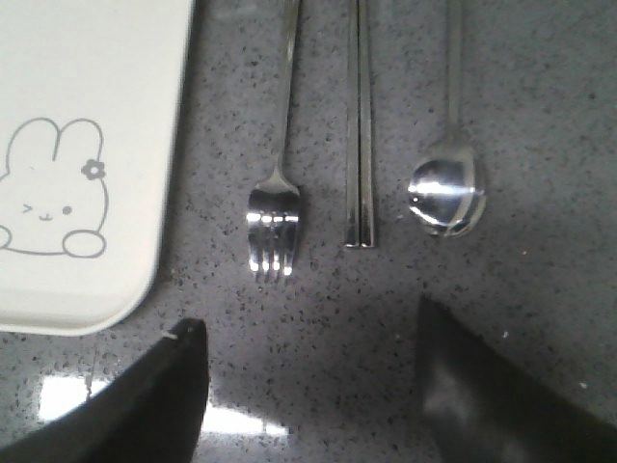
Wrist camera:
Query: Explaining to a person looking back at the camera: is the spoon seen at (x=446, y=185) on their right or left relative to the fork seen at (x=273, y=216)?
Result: left
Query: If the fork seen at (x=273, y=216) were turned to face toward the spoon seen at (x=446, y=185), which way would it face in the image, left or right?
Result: right
